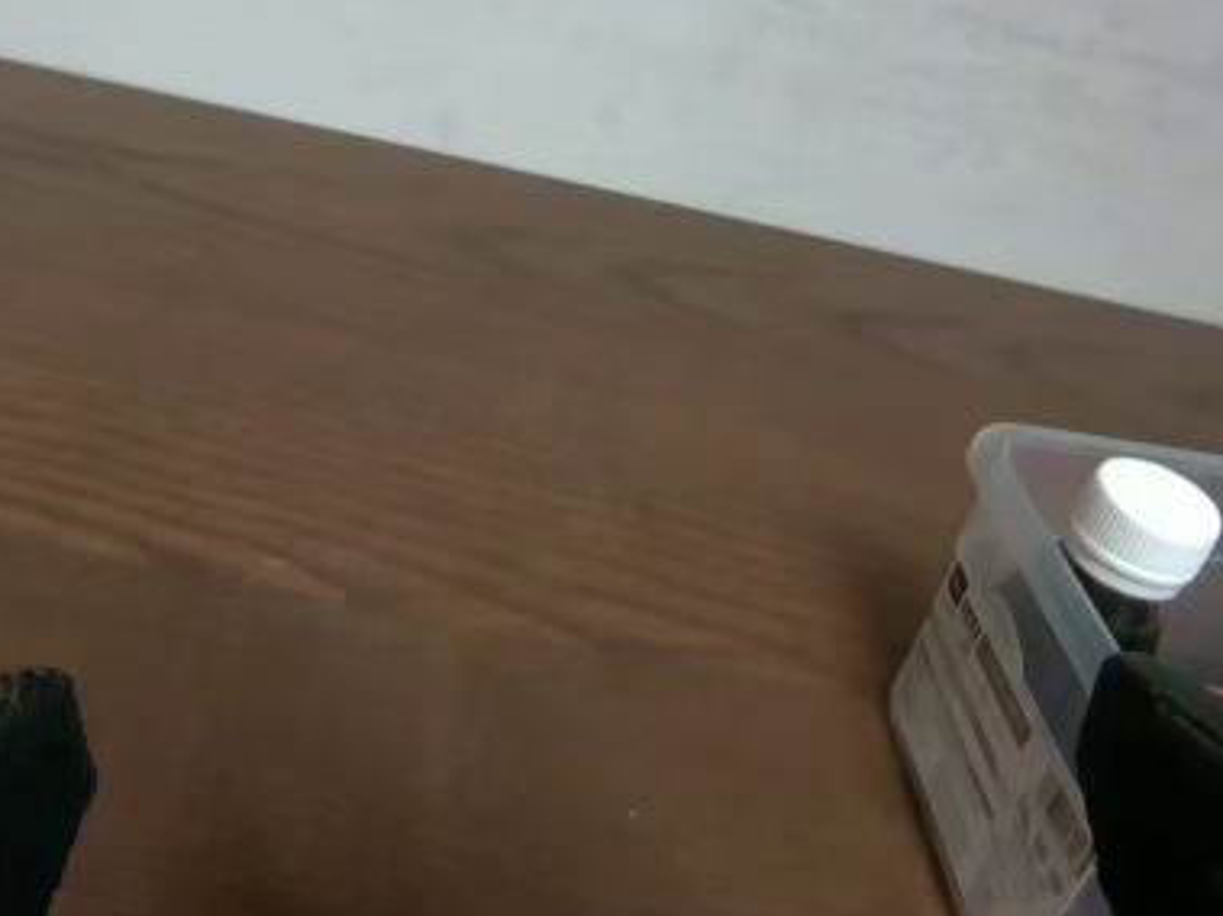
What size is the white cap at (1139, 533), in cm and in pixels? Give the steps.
Actual span ≈ 3.2 cm
Endpoints: (1112, 588), (1170, 473)
Span in the image = √((1170 − 1112)² + (588 − 473)²) = 129 px
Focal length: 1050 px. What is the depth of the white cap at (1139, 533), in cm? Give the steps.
Depth = focal length × actual span ÷ span in the image = 1050 × 3.2 ÷ 129 = 26.0 cm
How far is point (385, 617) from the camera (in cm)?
31.7
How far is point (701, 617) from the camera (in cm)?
34.5
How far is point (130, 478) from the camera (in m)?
0.34
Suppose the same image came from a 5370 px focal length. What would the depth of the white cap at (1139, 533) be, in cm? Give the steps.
Depth = focal length × actual span ÷ span in the image = 5370 × 3.2 ÷ 129 = 133.2 cm
